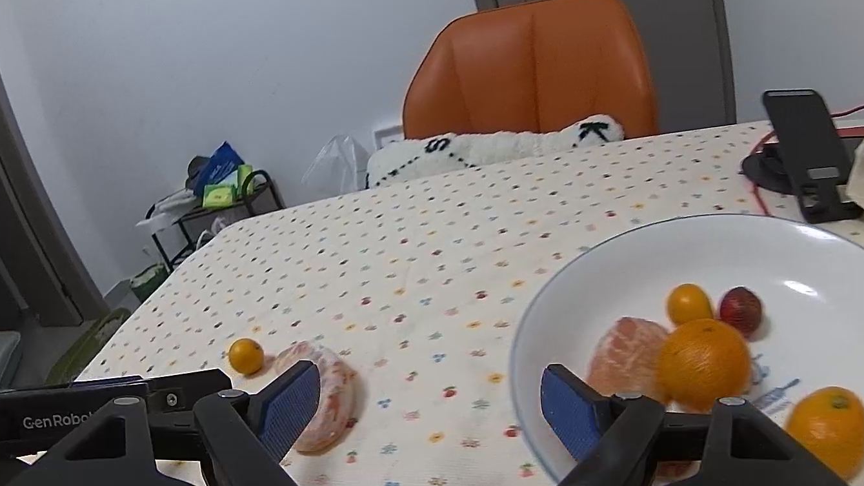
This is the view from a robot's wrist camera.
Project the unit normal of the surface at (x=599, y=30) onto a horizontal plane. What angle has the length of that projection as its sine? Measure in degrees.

60

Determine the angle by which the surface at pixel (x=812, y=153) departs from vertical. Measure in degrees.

51

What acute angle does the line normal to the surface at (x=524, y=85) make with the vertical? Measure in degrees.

76

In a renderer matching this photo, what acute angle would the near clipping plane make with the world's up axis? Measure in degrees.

26

